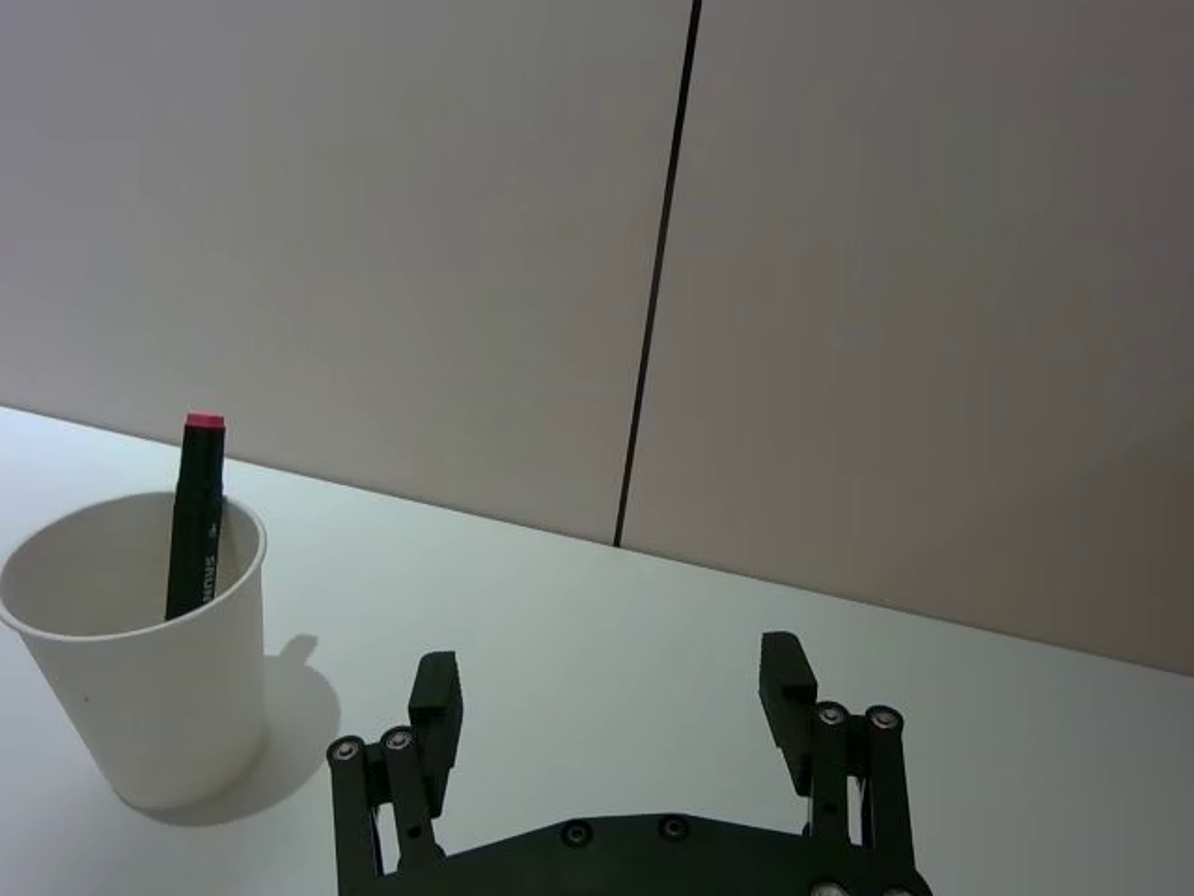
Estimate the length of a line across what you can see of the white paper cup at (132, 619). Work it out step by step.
Real span ≈ 13.0 cm
Endpoints: (130, 803), (134, 495)
Apparent span = √((134 - 130)² + (803 - 495)²) = 308 px
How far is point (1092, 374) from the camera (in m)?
0.372
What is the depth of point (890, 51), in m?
0.329
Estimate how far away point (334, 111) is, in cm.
40.5
